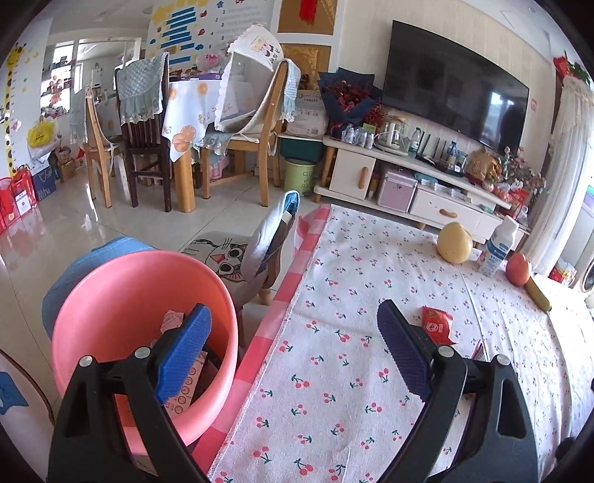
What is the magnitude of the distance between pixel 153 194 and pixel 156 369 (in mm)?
1730

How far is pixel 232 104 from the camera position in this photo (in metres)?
1.08

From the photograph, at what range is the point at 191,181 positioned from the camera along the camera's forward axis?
120.0 cm

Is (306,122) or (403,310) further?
(306,122)

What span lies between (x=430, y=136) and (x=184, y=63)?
2193mm

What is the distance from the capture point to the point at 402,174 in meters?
1.26

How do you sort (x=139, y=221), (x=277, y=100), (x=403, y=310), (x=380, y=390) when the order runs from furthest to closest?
(x=139, y=221) > (x=277, y=100) > (x=403, y=310) > (x=380, y=390)

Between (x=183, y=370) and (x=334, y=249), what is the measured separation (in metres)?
0.32

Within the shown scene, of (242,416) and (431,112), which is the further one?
(431,112)

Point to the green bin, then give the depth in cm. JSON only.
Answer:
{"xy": [300, 174], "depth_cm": 148.9}

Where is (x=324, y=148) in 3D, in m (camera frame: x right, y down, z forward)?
(0.200, -0.610, 1.385)

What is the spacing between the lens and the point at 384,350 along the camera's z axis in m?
0.23

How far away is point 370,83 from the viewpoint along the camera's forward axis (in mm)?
1182

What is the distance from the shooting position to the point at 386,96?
121.6 cm

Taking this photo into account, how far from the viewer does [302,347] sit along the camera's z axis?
0.730ft

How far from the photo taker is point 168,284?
0.26m

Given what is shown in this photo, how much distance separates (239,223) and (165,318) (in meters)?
0.99

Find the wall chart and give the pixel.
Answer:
(222, 26)

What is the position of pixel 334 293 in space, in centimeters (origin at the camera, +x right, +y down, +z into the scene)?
(5.4, 6.7, 29.3)
